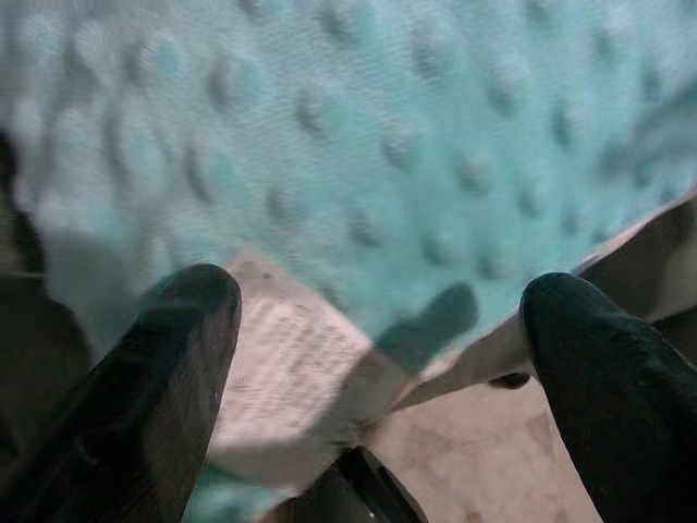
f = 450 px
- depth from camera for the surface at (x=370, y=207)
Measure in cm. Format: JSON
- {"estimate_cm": 11.0}
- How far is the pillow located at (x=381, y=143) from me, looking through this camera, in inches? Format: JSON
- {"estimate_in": 4.1}
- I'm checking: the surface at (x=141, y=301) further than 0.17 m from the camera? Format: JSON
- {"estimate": false}
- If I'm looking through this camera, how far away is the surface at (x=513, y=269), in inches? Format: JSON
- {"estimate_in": 5.0}
